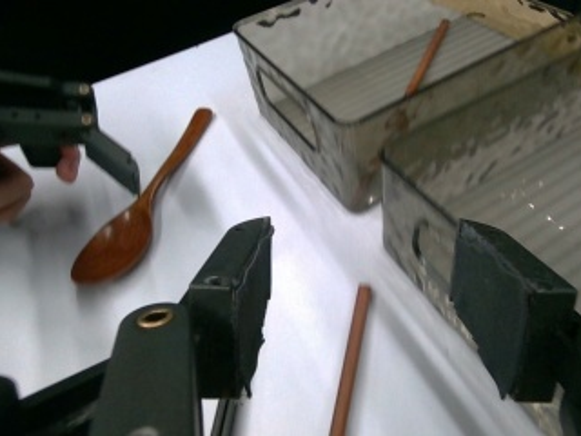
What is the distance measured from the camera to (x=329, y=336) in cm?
21.3

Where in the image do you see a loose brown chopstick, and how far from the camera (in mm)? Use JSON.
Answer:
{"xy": [351, 358], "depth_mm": 200}

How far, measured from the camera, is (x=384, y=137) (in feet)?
0.720

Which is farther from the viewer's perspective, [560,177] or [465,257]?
[560,177]

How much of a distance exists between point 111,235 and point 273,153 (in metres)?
0.130

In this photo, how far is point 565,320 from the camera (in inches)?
2.56

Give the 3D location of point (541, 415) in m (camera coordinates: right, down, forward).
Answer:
(0.106, 0.083, 0.157)

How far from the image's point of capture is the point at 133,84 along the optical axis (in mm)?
417

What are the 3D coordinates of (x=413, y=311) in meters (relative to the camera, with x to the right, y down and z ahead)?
(0.068, 0.051, 0.212)

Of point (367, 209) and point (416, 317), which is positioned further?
point (367, 209)

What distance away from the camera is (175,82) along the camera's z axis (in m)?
0.408

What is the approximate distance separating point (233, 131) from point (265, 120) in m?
0.029

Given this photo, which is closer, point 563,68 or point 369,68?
point 563,68

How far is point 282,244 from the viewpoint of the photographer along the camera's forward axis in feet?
0.848

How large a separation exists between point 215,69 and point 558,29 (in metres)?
0.304

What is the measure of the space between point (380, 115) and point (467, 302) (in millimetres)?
138

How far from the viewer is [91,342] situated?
241mm

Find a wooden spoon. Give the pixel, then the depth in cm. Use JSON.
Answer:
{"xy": [133, 227], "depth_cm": 27.9}

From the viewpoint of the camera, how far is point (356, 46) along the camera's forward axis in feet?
1.171
